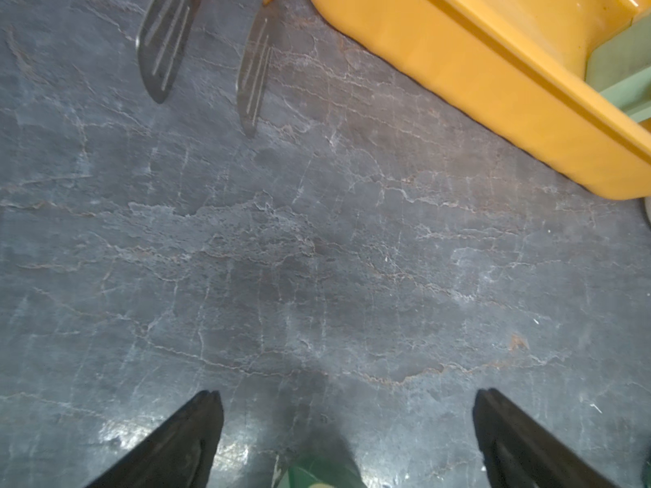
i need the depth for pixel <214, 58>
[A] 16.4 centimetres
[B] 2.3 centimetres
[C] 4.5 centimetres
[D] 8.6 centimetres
[A]
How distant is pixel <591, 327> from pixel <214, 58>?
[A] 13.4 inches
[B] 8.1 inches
[A]
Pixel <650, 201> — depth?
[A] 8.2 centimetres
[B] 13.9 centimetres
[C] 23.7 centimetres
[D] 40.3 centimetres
[C]
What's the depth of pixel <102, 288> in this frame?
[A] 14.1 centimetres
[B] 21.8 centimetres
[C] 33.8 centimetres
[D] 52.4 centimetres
[A]
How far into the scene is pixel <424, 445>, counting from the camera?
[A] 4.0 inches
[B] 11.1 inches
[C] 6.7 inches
[C]
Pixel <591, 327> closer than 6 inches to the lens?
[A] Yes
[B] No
[B]
